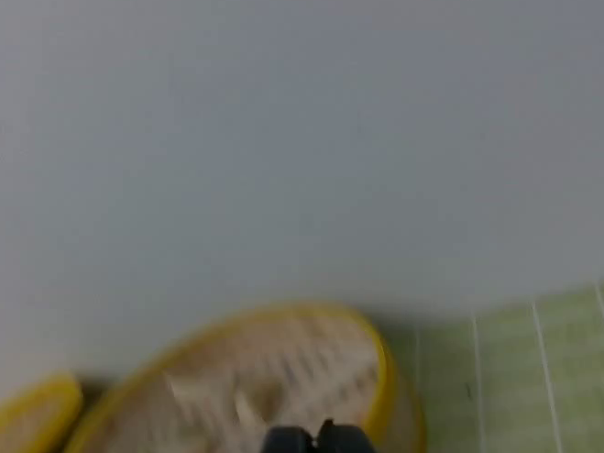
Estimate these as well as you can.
Operator: From the camera's viewpoint, is the spot at pixel (381,113) closer in than the spot at pixel (112,347)? Reply YES or NO.
Robot: YES
Operator: what depth is the spot at pixel (422,49) at
I need it in m. Use a full sentence.
Robot: The range from the camera to the spot at pixel (422,49) is 0.575 m.
Operator: How far off is the spot at pixel (120,124) from the spot at pixel (88,434) (m)? Use a full sentence.
Robot: The actual distance between the spot at pixel (88,434) and the spot at pixel (120,124) is close to 0.241 m.
Operator: What distance is the spot at pixel (148,210) from the camera at (m)? Use a full sentence.
Robot: From the viewpoint of this photo, the spot at pixel (148,210) is 0.678 m away.
Operator: At what distance from the camera does the spot at pixel (88,434) appear (m)? Use a full sentence.
Robot: The photo places the spot at pixel (88,434) at a depth of 0.636 m.
